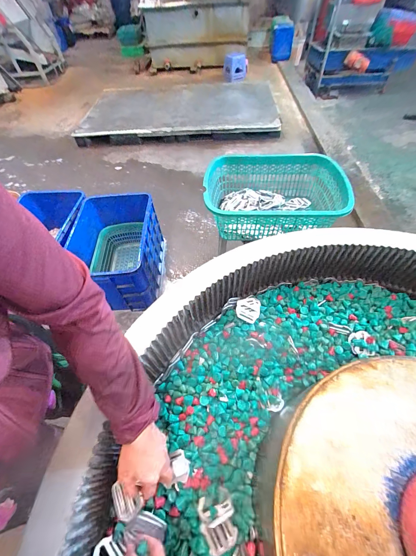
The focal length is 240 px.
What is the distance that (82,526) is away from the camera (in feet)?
1.136

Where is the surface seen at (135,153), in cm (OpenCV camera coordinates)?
(-73.2, -125.4, 243.2)

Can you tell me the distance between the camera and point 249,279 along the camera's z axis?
609mm

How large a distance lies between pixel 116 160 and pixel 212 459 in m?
2.620

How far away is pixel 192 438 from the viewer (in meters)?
0.468

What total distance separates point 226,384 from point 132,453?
0.740ft

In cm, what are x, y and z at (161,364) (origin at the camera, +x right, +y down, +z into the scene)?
(-10.1, 18.9, 53.1)

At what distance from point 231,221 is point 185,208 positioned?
1.337m

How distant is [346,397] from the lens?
0.374 m

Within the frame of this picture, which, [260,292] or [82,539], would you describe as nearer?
[82,539]

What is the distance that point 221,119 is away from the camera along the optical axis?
7.732ft

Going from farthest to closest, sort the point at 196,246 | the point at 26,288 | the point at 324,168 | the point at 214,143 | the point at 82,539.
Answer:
the point at 214,143, the point at 196,246, the point at 324,168, the point at 82,539, the point at 26,288

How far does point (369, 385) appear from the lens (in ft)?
1.261

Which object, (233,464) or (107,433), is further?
(233,464)

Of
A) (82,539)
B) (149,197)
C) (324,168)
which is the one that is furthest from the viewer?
(149,197)

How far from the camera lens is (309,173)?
2.917ft

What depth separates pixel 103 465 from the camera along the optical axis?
1.299 feet

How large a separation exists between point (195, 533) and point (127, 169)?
255.3 centimetres

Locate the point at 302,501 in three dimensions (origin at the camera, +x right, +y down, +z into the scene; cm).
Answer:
(12.1, 28.6, 31.0)

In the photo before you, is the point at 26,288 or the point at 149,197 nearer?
the point at 26,288

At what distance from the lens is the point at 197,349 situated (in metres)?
0.580

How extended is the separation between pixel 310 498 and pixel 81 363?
34.7cm

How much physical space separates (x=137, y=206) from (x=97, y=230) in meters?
0.336
